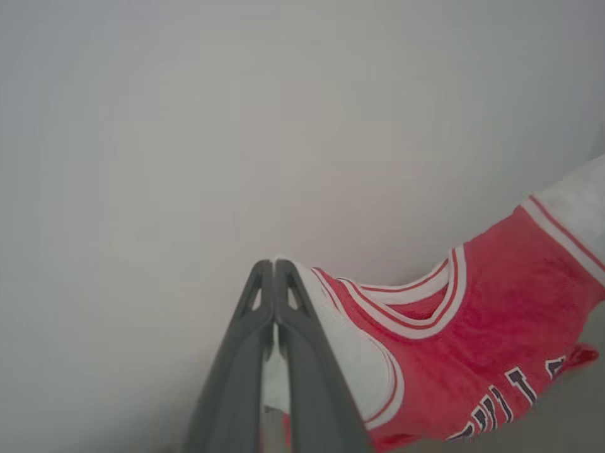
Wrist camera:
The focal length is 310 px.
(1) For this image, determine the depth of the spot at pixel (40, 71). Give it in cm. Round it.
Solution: 17
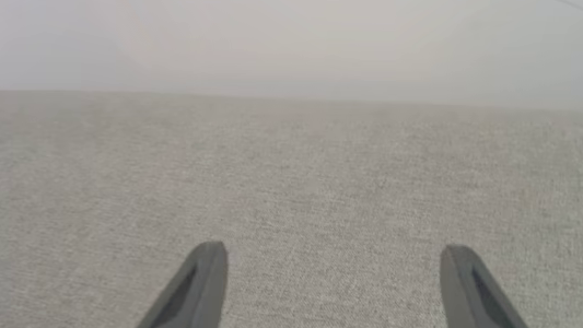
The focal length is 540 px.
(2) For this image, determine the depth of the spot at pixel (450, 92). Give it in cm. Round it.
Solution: 50
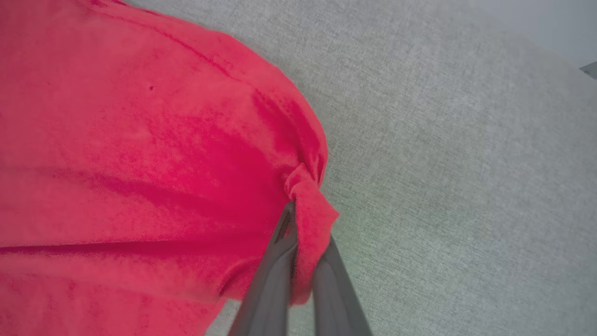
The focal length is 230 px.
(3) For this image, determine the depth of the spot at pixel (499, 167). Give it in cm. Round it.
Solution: 15
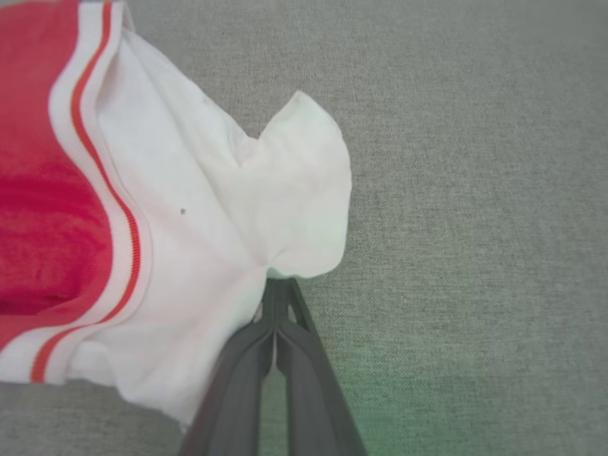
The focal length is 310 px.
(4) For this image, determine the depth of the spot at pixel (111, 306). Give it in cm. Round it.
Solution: 9
